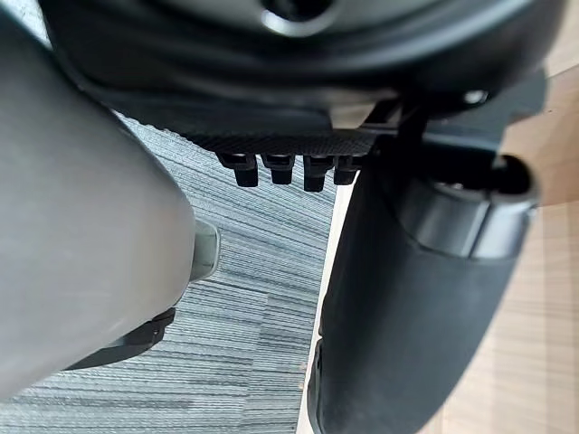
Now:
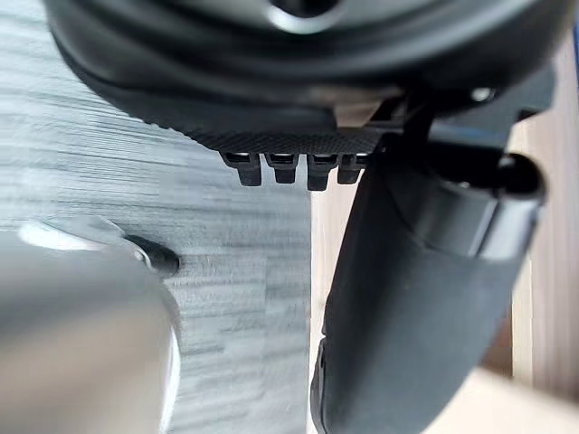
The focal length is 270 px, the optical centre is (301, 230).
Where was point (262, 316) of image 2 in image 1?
[246, 371]
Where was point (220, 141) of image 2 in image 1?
on the gripper
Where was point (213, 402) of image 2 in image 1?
out of view
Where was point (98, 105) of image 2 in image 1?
hidden
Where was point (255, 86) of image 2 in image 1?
on the gripper
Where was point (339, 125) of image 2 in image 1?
on the gripper
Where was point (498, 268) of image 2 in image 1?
on the gripper
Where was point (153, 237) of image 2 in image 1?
hidden
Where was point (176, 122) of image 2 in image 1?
on the gripper
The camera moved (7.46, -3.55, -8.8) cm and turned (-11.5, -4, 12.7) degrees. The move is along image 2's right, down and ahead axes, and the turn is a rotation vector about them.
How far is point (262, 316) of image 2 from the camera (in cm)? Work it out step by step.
Same point in image 1: (246, 371)
Lens distortion: small
Without the rotation = (246, 371) rotated by (11.5, 4, -12.7) degrees = (293, 313)
Disparity in x = 293 - 262 = 31 px
Pixels from centre = 293 - 301 = -8 px
Depth = (focal length · move right - pixels from centre · move ahead) / disparity = (270 · 7.46 - (-8) · (-8.8)) / 31 = (2014.2 - 70.4) / 31 = 1943.8 / 31 = 62.7 cm
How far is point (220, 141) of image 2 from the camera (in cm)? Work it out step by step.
Same point in image 1: it moves with the camera, so can't triangulate
Depth ≈ 7.4 cm
